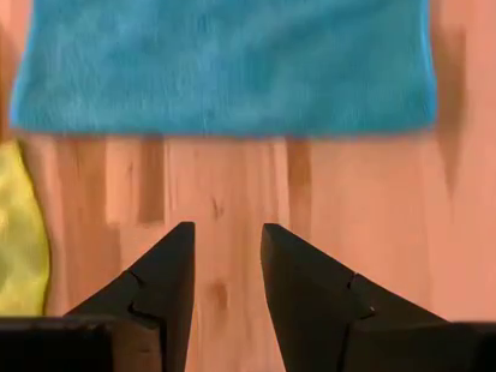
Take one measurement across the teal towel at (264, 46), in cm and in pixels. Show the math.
Actual size ≈ 31.0 cm
Edges: (25, 46), (430, 46)
Size in the image = 430 - 25 = 405 px
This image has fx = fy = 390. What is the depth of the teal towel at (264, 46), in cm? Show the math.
Depth = focal length · actual size / size in the image = 390 · 31.0 / 405 = 29.9 cm
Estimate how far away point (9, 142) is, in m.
0.309
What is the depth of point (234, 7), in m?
0.297
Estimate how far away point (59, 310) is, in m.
0.284
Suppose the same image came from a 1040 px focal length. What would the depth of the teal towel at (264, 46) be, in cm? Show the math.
Depth = focal length · actual size / size in the image = 1040 · 31.0 / 405 = 79.6 cm
